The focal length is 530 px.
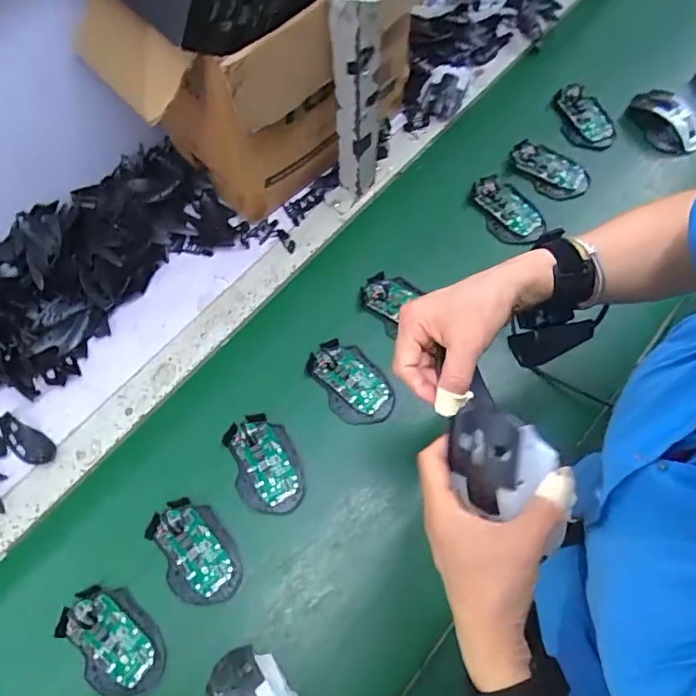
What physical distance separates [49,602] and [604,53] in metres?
1.123

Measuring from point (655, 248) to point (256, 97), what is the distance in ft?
1.324

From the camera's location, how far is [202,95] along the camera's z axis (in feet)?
1.859

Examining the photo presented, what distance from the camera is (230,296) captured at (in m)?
0.690

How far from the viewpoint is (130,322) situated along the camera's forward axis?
0.678 meters

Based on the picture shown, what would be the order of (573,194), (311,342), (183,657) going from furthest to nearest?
(573,194) > (311,342) > (183,657)

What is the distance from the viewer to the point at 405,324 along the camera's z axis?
1.266 ft

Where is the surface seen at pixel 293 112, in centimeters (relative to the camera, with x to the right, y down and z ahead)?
(-6.1, -26.6, 59.7)

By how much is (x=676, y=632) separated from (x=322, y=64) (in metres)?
0.577

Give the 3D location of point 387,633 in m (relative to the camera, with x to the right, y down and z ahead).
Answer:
(0.040, 0.289, 0.533)

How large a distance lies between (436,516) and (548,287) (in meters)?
0.192

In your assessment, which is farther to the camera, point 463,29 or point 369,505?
point 463,29

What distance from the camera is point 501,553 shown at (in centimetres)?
30.6

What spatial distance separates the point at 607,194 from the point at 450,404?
55.2 centimetres

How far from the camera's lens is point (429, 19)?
32.64 inches

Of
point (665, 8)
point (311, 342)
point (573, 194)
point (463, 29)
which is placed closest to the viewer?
point (311, 342)

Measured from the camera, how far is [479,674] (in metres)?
0.300

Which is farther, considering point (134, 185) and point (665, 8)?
point (665, 8)

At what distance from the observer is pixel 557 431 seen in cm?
61.8

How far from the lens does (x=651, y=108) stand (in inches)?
30.33

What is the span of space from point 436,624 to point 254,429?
282mm

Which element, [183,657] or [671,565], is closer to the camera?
[671,565]

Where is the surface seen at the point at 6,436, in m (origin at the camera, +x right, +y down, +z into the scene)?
(-0.403, 0.104, 0.619)
